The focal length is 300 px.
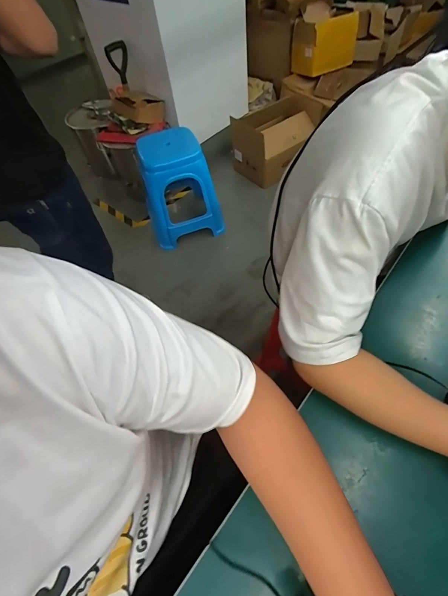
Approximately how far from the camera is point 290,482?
0.347 m

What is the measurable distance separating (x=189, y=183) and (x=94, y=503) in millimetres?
1899

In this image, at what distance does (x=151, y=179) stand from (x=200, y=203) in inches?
21.64

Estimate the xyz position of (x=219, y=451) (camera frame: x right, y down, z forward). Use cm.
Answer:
(-0.7, 26.4, 52.3)

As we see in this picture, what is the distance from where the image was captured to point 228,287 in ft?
4.895

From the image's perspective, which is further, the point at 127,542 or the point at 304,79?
the point at 304,79

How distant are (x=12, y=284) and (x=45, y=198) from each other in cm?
68.4

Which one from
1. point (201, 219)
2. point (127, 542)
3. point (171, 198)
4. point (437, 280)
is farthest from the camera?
point (171, 198)

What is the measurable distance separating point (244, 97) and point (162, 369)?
6.854 feet

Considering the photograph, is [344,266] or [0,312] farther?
[344,266]

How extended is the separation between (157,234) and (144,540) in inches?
55.02

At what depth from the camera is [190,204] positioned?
6.106 ft

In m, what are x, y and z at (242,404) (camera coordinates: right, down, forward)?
(0.020, 0.111, 0.314)

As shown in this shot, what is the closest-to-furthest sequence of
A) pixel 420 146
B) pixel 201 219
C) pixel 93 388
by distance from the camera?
pixel 93 388, pixel 420 146, pixel 201 219

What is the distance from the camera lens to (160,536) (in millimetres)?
424

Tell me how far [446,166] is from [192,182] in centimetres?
168.7

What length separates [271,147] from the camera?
1.708m

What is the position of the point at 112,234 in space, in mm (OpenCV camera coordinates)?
(-666, -379, 1798)

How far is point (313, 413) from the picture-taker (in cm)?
42.3

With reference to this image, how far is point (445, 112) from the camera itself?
311 millimetres

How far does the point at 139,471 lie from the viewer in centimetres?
28.5

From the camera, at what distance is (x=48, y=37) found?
0.628 metres

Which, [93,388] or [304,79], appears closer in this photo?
[93,388]
